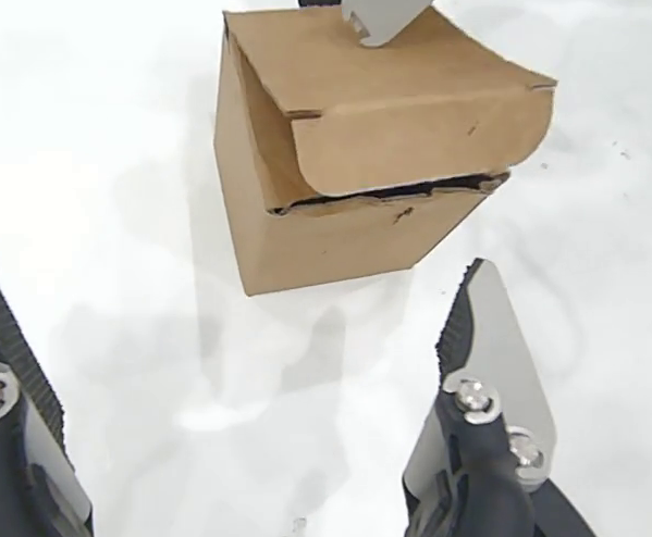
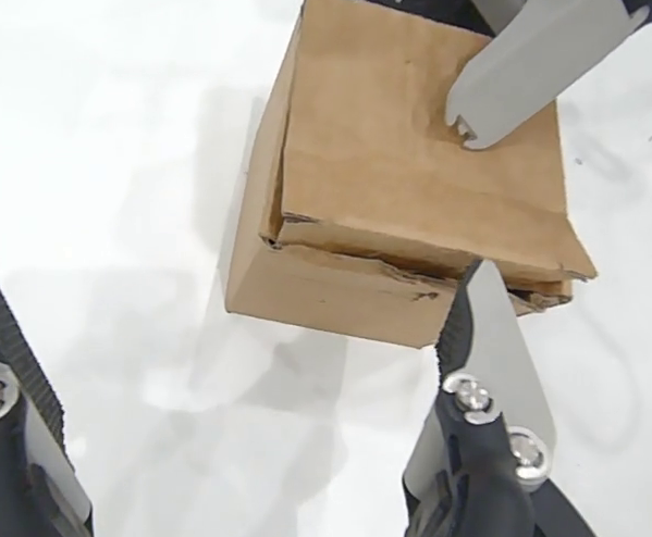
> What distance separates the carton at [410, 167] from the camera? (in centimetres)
14.1 centimetres
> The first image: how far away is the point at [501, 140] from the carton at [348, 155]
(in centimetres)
5.1 centimetres
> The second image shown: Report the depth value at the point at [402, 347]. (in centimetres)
21.5 centimetres
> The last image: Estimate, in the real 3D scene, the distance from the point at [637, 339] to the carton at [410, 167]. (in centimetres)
17.0 centimetres
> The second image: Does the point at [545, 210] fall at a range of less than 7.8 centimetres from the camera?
no
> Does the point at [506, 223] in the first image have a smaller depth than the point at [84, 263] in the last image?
no
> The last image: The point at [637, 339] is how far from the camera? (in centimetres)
24.9 centimetres
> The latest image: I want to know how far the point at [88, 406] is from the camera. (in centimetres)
17.3 centimetres
